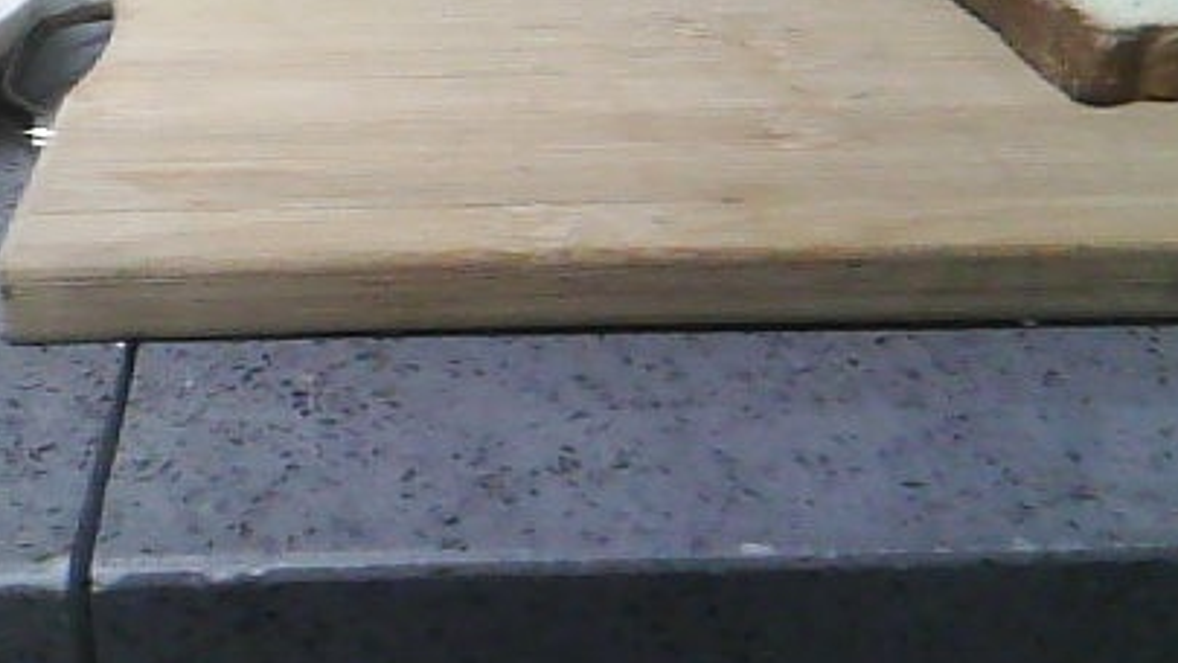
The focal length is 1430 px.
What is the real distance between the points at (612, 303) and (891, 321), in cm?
5.2
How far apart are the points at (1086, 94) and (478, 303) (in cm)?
15.3
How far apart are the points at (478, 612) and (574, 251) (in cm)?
7.1
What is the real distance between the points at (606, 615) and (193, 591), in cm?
6.1
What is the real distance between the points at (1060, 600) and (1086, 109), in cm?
13.7
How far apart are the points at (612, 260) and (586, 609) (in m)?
0.067
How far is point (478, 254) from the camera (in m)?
0.256
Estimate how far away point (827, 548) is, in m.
0.210
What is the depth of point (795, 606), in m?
0.212
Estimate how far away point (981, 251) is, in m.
0.259
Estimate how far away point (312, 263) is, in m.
0.255
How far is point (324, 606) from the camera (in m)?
0.208
